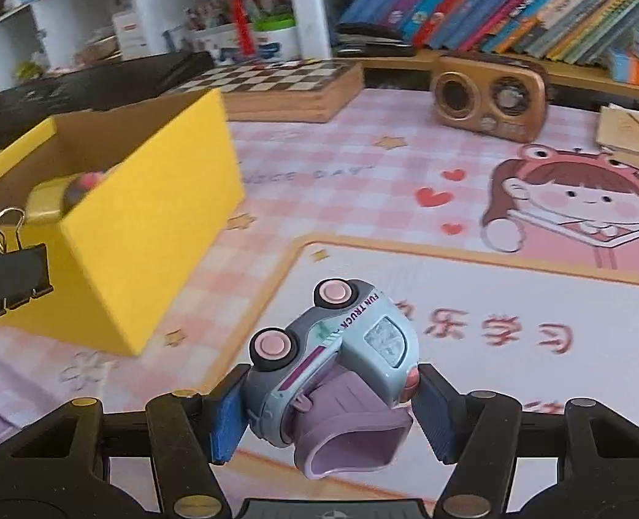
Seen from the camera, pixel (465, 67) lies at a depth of 453 millimeters.
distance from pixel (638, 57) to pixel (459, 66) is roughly 293 millimeters
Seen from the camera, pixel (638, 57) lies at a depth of 472 millimeters.
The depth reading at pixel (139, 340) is 302 millimeters.
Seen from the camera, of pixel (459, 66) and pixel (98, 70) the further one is pixel (98, 70).
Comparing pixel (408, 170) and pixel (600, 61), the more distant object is pixel (600, 61).
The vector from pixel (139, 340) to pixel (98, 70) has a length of 783 millimeters.
